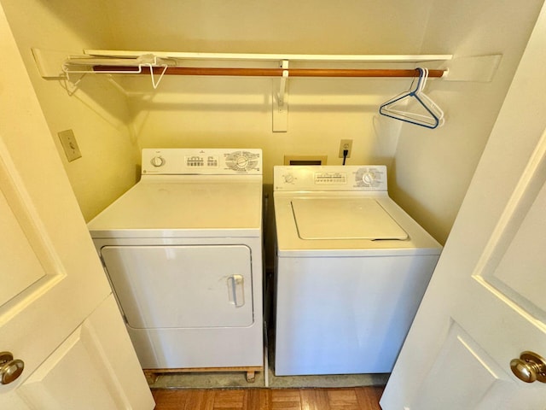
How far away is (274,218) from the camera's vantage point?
1466mm

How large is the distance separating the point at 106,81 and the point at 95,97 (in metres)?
0.14

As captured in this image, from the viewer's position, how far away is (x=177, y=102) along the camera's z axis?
1605mm

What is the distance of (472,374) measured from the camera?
0.77 metres

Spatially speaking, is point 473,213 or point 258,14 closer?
point 473,213

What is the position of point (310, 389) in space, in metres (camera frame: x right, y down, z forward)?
(0.22, 1.08, 1.50)

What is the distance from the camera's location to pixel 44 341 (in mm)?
685

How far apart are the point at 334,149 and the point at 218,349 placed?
1.44 meters

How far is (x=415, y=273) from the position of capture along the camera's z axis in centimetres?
116

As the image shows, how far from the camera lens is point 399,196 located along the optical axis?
1760 mm

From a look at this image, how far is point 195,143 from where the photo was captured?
1.73m

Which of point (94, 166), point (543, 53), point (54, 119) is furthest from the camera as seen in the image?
point (94, 166)

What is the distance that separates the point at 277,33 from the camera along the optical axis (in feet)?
4.76

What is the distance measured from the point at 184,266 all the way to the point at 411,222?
1.13 m

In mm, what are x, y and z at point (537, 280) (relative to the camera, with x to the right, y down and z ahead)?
(607, 173, 586)

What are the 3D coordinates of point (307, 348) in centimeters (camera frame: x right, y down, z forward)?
(19, 77, 139)

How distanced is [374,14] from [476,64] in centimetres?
65

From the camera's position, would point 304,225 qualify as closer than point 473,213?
No

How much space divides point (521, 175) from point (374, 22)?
126cm

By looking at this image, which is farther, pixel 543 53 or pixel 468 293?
pixel 468 293

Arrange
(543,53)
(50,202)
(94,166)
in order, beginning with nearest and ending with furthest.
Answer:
(543,53)
(50,202)
(94,166)

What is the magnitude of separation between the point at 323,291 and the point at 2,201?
112 centimetres

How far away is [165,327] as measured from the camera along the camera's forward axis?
131cm
